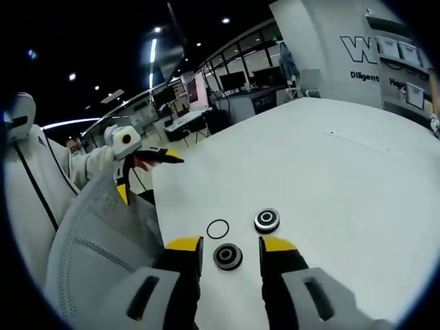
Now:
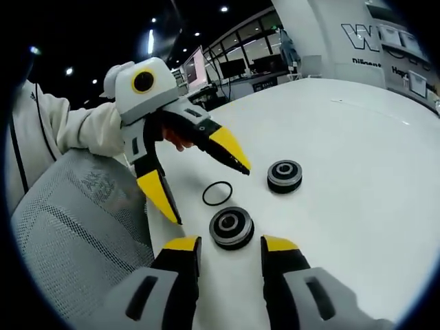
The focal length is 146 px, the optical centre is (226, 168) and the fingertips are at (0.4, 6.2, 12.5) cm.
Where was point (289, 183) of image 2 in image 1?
[270, 228]
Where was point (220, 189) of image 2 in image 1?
[219, 226]
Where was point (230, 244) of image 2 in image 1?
[227, 267]
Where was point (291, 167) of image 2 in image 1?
[271, 215]
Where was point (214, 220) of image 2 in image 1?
[216, 252]
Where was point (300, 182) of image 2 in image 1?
[278, 225]
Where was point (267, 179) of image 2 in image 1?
[254, 223]
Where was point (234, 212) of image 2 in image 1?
[229, 247]
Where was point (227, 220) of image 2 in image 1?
[225, 253]
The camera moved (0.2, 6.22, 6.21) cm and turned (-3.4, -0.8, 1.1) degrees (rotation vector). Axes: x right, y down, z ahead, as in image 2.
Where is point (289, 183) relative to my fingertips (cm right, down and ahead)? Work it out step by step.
In image 1: (270, 228)
Lens distortion: too large to triangulate
Depth ≈ 14.6 cm
Right of the camera ≈ 6.8 cm
Down from the camera ≈ 1.6 cm
From the fingertips = (right, down, depth) - fingertips = (6.8, 1.6, 14.6) - (0.4, 6.2, 12.5) = (6.4, -4.6, 2.1) cm
Would the fingertips close on that exact spot? no
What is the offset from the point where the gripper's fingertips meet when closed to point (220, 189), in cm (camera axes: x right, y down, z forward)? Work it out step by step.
In image 1: (219, 226)
Lens distortion: too large to triangulate
Depth ≈ 20.0 cm
Right of the camera = (x - centre x) * depth / focal length = (220 - 226) * 20.0 / 146 = -0.8 cm
Down from the camera = (y - centre y) * depth / focal length = (189 - 168) * 20.0 / 146 = 2.9 cm
From the fingertips = (right, down, depth) - fingertips = (-0.8, 2.9, 20.0) - (0.4, 6.2, 12.5) = (-1.2, -3.3, 7.5) cm
Would the fingertips close on that exact spot? no
